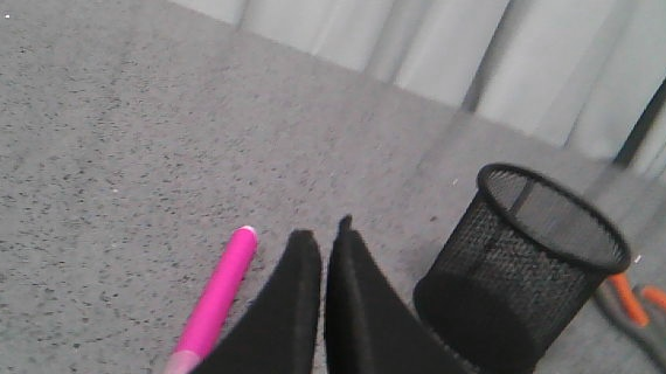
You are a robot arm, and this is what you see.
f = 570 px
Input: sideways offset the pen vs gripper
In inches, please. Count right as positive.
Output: -2.2
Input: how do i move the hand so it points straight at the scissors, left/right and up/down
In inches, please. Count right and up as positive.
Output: [+9.7, -9.1]
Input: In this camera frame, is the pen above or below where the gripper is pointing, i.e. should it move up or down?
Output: down
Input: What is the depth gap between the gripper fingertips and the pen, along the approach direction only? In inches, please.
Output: 4.6
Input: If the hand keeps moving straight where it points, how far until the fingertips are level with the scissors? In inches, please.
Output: 10.3
